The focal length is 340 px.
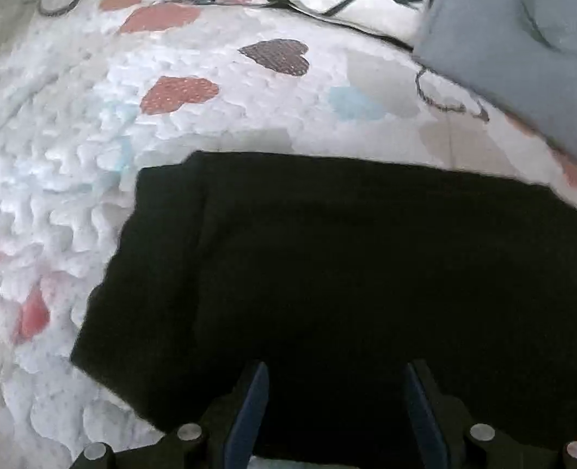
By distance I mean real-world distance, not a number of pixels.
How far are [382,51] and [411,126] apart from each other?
6.30 inches

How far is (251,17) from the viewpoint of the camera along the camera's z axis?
1.112 feet

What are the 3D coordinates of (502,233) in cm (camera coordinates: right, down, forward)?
(12.6, -0.4, 17.0)

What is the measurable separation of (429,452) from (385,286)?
0.252 feet

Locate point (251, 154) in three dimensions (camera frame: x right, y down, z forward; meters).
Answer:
(-0.019, -0.040, 0.164)

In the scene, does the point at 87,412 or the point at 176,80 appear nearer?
the point at 87,412

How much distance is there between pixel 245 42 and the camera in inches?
11.81

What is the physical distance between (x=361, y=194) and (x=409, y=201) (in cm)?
2.8

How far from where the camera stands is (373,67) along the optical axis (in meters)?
0.32

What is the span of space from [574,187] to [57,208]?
0.51 m

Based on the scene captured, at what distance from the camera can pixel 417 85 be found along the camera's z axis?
323 mm

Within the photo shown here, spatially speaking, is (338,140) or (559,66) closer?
(338,140)

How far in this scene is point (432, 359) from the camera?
0.400 ft

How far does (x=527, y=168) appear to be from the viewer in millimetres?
281

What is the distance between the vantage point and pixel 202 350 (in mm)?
110

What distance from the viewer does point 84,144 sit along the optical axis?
18.0 cm

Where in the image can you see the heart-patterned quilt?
[40,157]

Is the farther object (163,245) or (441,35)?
(441,35)
